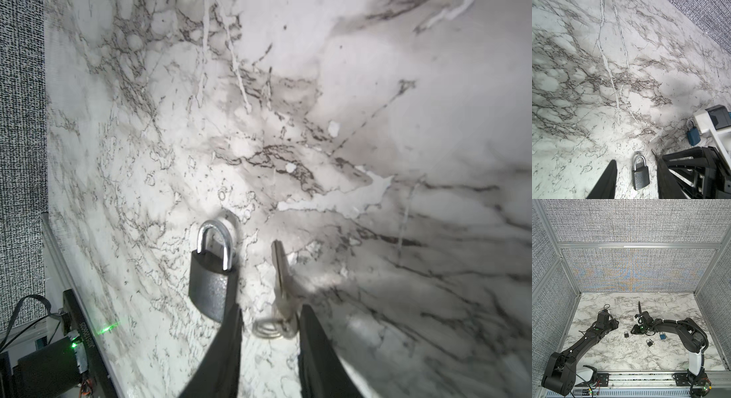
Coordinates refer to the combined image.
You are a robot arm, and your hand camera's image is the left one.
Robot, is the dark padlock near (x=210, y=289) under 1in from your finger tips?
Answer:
no
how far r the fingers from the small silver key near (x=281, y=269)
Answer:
2.0cm
